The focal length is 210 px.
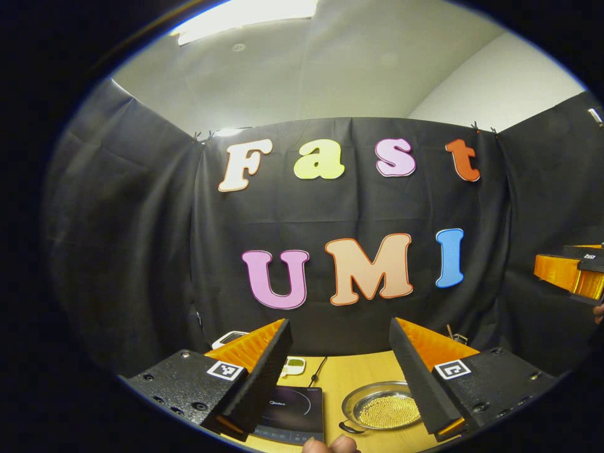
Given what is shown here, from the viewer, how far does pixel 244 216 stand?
2.829ft

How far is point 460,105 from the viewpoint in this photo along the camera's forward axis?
888 mm

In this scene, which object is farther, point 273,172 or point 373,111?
point 373,111

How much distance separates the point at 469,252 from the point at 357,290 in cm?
53.3

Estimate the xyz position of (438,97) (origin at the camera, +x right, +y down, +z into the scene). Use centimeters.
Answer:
(116.8, -139.9, 115.3)

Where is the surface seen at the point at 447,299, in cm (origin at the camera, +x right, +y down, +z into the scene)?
(61.1, 36.6, 64.9)

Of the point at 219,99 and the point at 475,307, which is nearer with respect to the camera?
the point at 475,307

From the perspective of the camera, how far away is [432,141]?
0.715 m

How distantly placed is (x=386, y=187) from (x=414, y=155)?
230 millimetres

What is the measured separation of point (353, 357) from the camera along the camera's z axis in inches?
27.26

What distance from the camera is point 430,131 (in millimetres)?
725

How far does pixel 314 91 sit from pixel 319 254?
6.292ft

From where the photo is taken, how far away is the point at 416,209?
70.1cm

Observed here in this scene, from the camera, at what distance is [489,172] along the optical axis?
611 millimetres

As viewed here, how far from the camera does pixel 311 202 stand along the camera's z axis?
2.621 ft

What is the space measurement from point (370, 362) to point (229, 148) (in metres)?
1.337

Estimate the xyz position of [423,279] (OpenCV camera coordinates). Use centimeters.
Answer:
(48.0, 24.7, 67.3)

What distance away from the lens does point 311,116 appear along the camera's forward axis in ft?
6.825

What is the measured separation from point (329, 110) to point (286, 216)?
188.8 cm

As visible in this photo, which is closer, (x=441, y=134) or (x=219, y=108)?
(x=441, y=134)

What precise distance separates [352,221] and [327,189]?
17.9 centimetres
